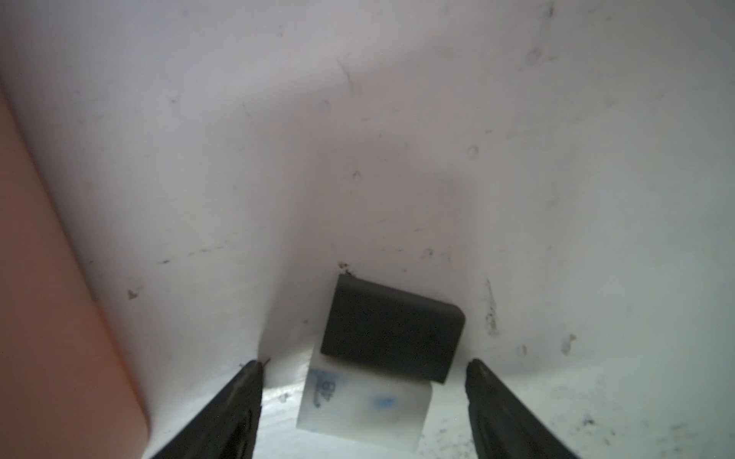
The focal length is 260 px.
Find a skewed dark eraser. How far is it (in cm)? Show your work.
Pixel: (394, 330)
Edge pixels: (329, 313), (456, 347)
Apparent size = √((456 - 329)² + (347 - 313)²) = 131 px
Physical size ≈ 4.6 cm
Distance from the camera = focal length · physical size / apparent size = 260 · 4.6 / 131 = 9.1 cm
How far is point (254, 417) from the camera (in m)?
0.088
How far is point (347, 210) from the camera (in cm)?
8.8
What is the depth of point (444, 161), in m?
0.086
